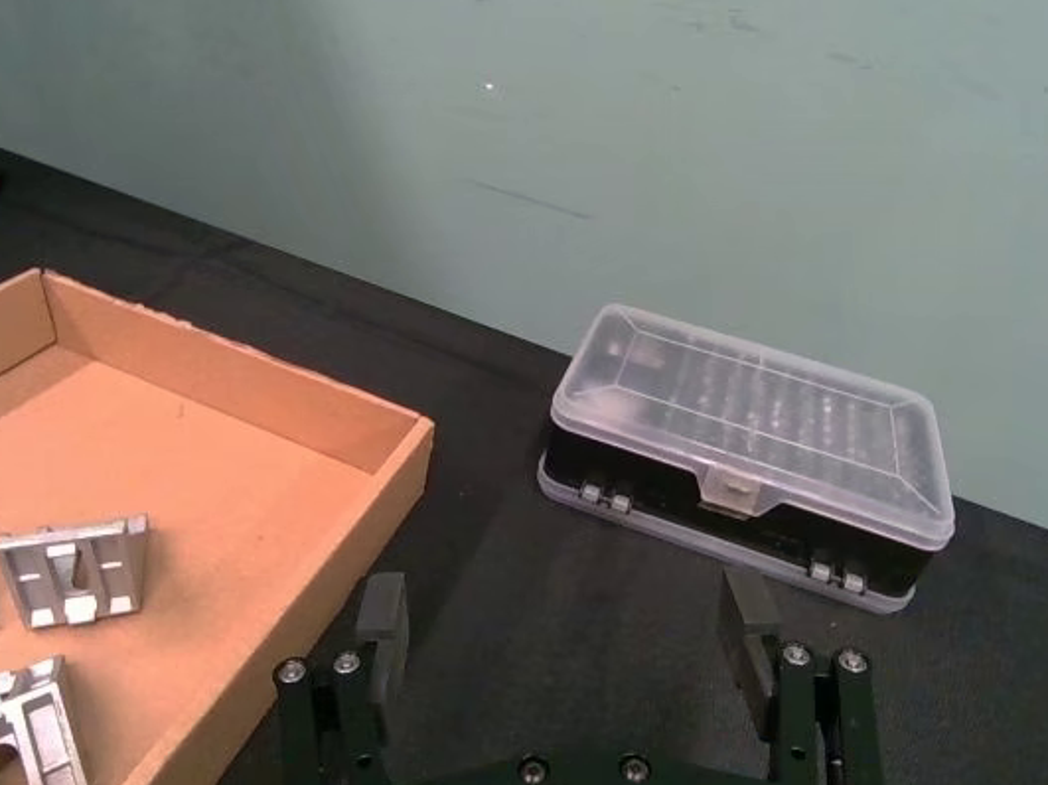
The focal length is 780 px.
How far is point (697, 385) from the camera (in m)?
0.334
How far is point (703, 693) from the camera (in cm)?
26.9
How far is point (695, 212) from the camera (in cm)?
63.9
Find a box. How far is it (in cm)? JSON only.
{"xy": [794, 468], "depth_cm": 29.8}
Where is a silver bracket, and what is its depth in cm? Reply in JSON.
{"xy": [70, 576], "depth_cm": 23.9}
